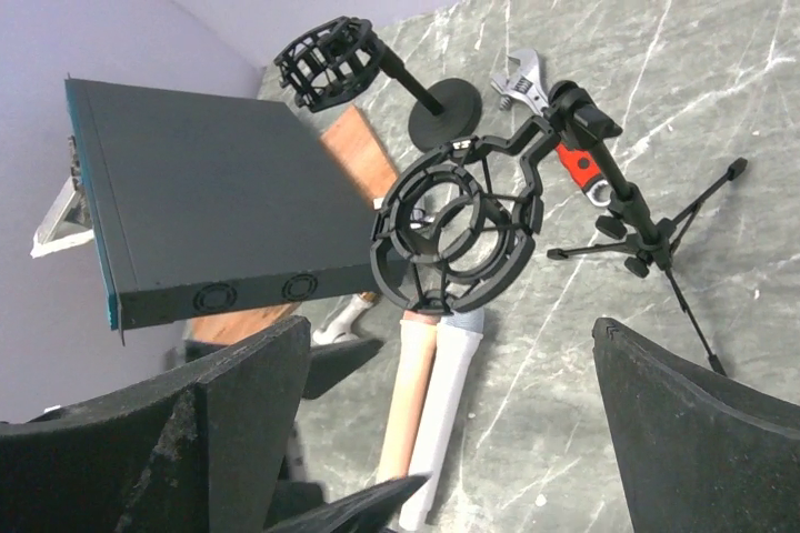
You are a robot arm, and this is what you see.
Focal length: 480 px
Input: To close the horizontal gap between the shock-mount tripod at pixel (581, 122) and the gripper by moving only the gripper, should it be shifted right or left?
Output: right
Input: Using screen coordinates where y increases downward, is the dy needed to move a cursor from the shock-mount tripod at pixel (581, 122) to the microphone at pixel (460, 327) negative or positive?
Output: positive
Input: If a vertical crop line were drawn between the microphone at pixel (460, 327) and the shock-mount tripod at pixel (581, 122), which side, left or right, should you keep to retain the microphone at pixel (460, 327)?
Output: left
